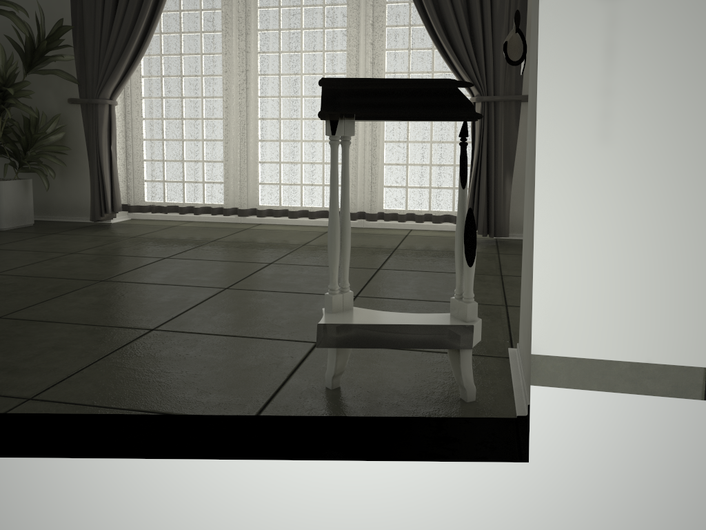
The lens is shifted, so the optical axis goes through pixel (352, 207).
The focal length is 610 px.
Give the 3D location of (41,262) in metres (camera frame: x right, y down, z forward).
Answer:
(-1.65, 0.29, 3.23)

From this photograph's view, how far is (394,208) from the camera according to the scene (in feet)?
14.2

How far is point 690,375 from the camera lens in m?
1.79

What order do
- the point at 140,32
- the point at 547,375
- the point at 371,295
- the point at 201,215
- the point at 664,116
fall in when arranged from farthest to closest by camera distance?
the point at 201,215
the point at 140,32
the point at 371,295
the point at 547,375
the point at 664,116

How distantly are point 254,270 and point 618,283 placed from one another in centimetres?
182

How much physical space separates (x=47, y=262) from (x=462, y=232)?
2574 mm

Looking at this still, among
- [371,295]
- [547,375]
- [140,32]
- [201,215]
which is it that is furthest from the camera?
[201,215]

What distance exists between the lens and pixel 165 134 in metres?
4.61

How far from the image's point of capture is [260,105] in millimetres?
4378

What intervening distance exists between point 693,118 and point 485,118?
2137mm

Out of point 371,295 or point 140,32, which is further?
point 140,32

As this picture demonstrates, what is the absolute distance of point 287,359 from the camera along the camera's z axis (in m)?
1.81

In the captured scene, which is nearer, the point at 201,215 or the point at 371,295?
the point at 371,295

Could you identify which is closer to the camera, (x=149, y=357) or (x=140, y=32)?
(x=149, y=357)

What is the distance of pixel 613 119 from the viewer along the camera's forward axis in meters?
1.76

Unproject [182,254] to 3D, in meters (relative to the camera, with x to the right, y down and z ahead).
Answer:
(-0.98, 0.27, 3.50)

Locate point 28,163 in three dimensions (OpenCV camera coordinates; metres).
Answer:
(-2.38, -0.32, 4.46)

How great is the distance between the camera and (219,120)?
4.52 meters

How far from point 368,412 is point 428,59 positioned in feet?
10.1

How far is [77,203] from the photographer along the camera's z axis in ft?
16.0

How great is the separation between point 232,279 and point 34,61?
271 centimetres

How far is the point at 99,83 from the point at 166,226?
114cm

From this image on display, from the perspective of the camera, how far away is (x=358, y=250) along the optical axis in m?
3.69
